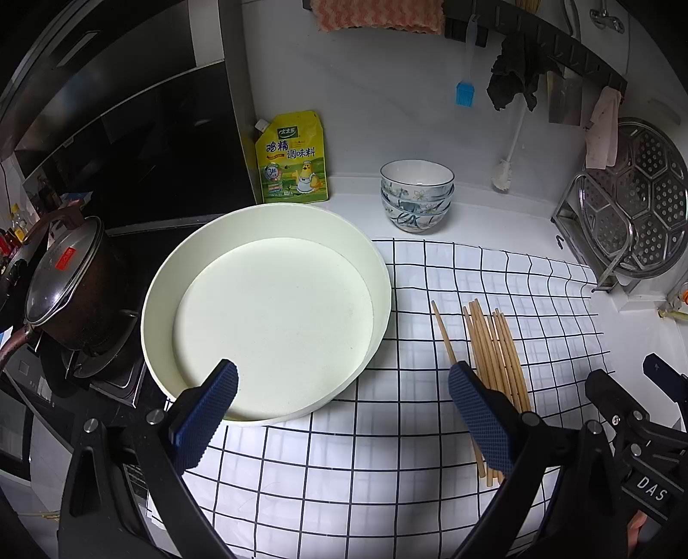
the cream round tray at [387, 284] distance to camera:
26 centimeters
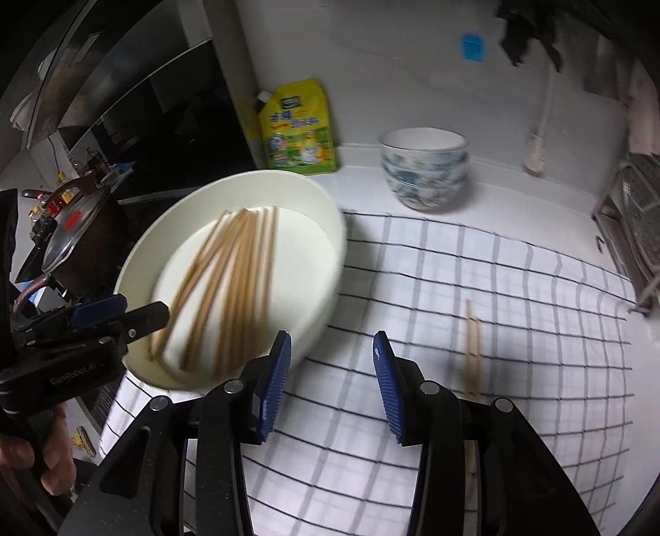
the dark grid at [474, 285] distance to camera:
26 centimeters
